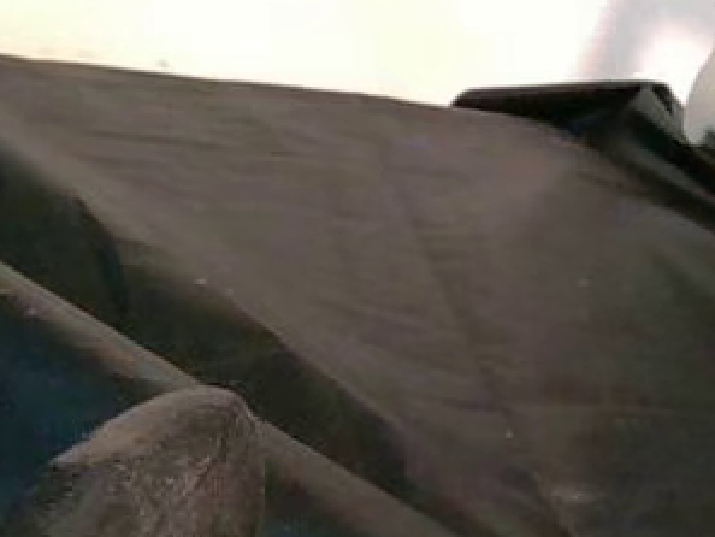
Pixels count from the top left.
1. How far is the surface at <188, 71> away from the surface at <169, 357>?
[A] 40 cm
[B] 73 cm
[A] 40 cm
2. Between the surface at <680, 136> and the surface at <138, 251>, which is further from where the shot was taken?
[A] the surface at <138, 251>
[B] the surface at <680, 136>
[B] the surface at <680, 136>
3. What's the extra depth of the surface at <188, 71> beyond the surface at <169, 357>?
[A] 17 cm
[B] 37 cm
[B] 37 cm
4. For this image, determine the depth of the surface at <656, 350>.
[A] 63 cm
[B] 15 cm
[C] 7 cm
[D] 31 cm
[D] 31 cm
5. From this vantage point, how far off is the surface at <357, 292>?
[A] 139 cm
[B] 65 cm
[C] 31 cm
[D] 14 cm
[C] 31 cm
